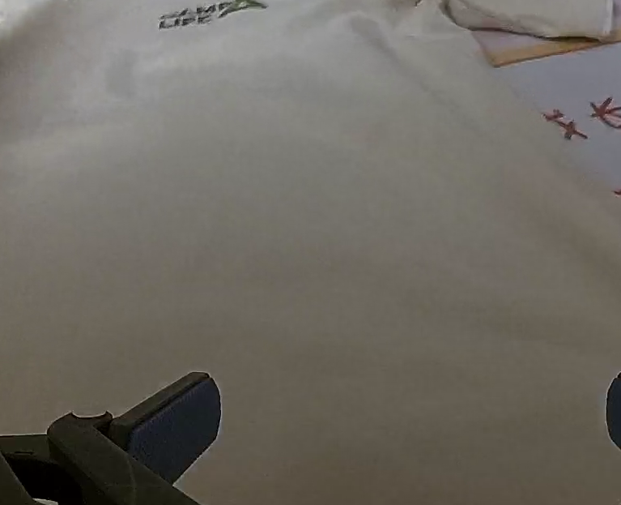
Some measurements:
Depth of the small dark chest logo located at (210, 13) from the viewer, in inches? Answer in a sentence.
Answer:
The camera sees the small dark chest logo located at (210, 13) at a depth of 15.7 inches.
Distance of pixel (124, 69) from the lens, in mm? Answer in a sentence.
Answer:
The distance between the lens and pixel (124, 69) is 365 millimetres.
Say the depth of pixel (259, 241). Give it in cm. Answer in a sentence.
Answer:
The range from the camera to pixel (259, 241) is 25.1 centimetres.
